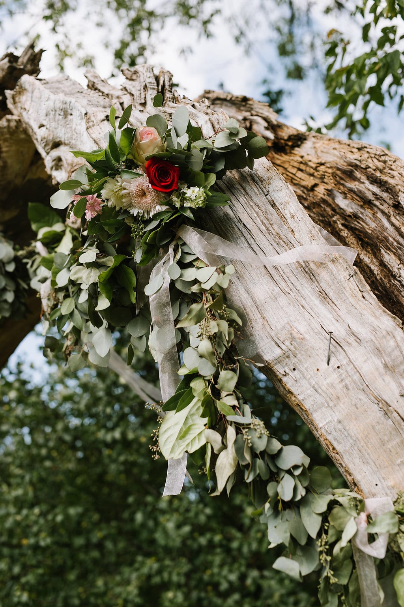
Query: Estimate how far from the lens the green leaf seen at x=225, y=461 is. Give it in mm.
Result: 818 mm.
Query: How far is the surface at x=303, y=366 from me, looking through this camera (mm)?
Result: 876 mm.
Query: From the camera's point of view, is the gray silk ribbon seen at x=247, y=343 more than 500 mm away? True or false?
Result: True.
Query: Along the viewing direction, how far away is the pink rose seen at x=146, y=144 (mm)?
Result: 930 mm.
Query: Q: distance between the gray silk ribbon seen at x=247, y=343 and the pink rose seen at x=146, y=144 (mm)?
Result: 342 mm.
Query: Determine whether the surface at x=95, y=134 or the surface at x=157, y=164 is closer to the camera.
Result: The surface at x=157, y=164.
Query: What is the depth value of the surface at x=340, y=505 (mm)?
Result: 806 mm.
